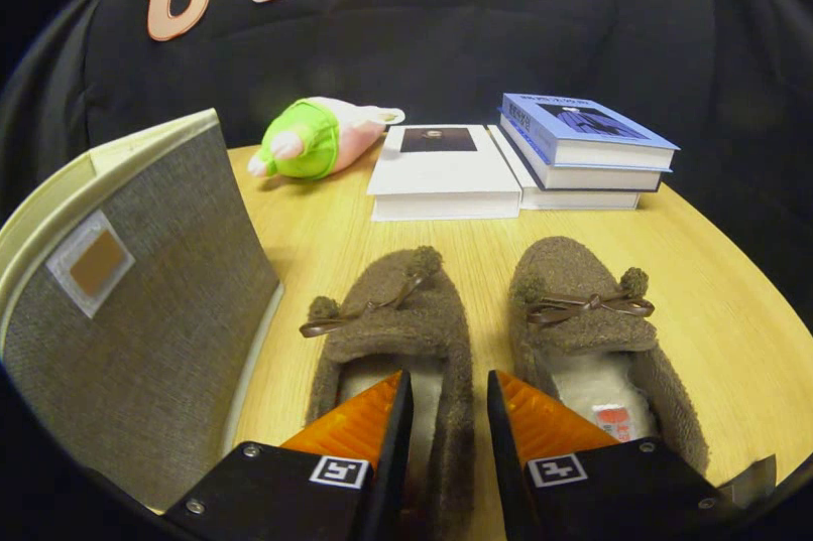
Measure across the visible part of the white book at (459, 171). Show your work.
Actual size: about 16.2 cm
Edge pixels: (373, 173), (510, 170)
Size in the image = sqrt((510 - 373)^2 + (173 - 170)^2) = 137 px
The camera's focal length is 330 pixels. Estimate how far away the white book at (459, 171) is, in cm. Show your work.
Depth = focal length * actual size / size in the image = 330 * 16.2 / 137 = 39.0 cm
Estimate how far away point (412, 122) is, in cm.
67.6
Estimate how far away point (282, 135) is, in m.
0.334
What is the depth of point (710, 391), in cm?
15.8
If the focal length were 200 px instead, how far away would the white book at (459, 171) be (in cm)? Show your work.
Depth = focal length * actual size / size in the image = 200 * 16.2 / 137 = 23.6 cm
